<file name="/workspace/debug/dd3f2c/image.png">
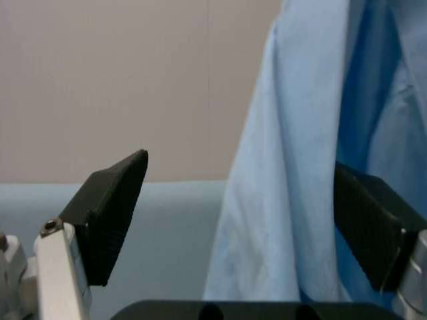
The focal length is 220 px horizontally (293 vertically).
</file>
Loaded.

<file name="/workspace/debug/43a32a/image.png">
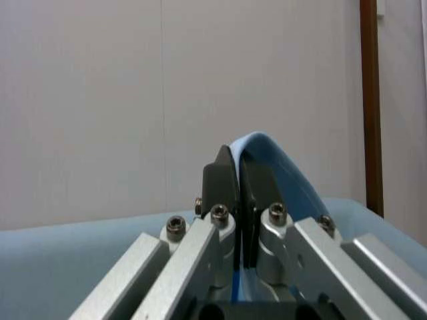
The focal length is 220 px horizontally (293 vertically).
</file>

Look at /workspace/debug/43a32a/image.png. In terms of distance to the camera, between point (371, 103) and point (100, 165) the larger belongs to point (371, 103).
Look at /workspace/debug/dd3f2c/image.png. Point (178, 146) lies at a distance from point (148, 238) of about 22.6 centimeters.
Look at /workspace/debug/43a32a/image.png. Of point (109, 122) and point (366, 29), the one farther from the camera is point (366, 29).
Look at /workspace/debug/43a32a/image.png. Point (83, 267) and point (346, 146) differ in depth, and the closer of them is point (83, 267).
